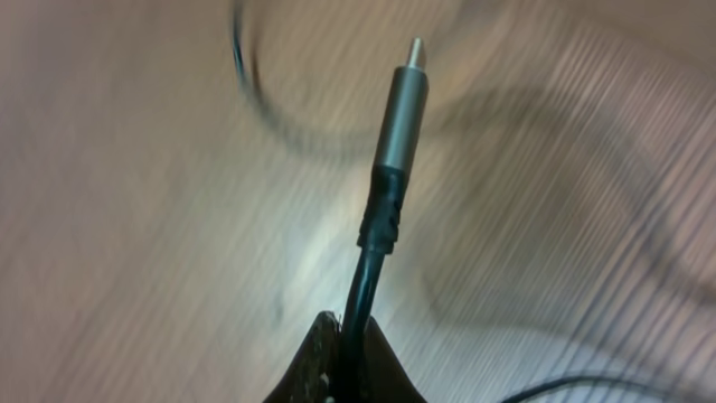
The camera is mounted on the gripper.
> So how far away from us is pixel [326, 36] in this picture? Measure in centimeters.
approximately 26.4cm
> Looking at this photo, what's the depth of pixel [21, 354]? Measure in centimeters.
approximately 27.3cm
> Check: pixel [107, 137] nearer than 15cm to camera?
no
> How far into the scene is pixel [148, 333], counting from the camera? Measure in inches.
approximately 10.3in
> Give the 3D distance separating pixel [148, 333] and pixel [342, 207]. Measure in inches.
approximately 6.7in
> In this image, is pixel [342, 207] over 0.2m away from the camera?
yes
